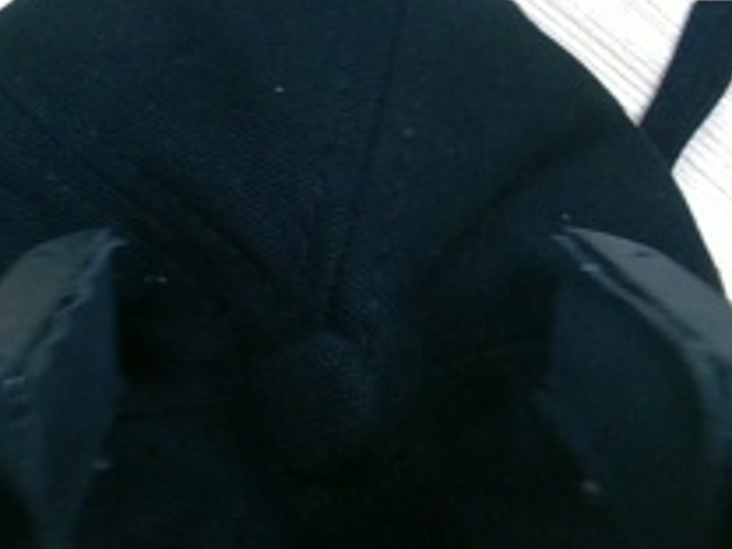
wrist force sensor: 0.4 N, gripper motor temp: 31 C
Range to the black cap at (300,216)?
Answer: Approximately 0.105 m.
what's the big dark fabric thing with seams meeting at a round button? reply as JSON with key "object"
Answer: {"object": "cap"}
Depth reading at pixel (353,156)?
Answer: Approximately 0.110 m.
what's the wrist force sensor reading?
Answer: The wrist force sensor reads 0.4 N.
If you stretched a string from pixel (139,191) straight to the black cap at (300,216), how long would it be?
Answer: Approximately 0.023 m.
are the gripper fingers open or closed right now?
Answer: open, spread apart
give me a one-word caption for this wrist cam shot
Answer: Headwear
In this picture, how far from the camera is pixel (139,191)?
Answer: Approximately 0.105 m.
